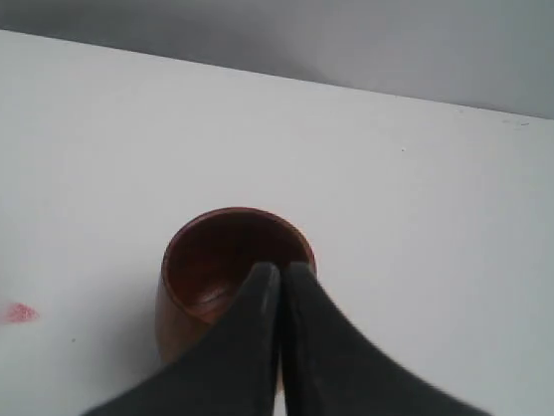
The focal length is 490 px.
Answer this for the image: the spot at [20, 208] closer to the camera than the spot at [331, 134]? Yes.
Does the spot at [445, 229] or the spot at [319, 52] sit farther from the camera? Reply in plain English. The spot at [319, 52] is the farther one.
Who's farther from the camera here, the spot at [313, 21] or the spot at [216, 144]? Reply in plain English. I'd go with the spot at [313, 21].
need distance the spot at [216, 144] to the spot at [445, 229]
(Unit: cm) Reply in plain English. Close to 19.2 centimeters.
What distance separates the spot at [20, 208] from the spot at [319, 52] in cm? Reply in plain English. roughly 31.4 centimeters
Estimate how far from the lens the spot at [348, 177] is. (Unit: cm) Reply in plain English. Around 39.7 centimeters.
